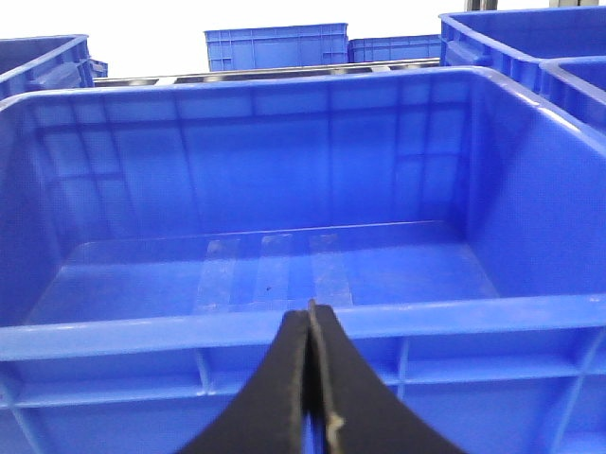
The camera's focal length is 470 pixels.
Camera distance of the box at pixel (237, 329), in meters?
0.153 m, roughly.
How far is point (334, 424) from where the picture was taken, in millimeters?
The camera is 68 mm from point (334, 424).
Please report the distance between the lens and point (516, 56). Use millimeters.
It's about 466 mm away.
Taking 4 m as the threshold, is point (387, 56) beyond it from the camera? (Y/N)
N
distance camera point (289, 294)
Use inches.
Roughly 16.1 in.
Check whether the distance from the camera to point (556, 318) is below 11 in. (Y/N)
Y
